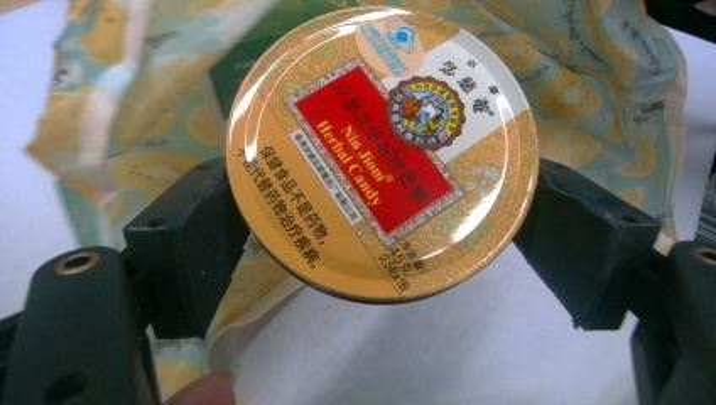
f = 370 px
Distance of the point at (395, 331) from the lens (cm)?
Around 16.5cm.
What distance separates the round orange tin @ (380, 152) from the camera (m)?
Around 0.082m.
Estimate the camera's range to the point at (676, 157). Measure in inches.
Around 9.1in.
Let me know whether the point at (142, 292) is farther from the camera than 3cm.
Yep.
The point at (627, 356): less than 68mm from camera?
Nope.
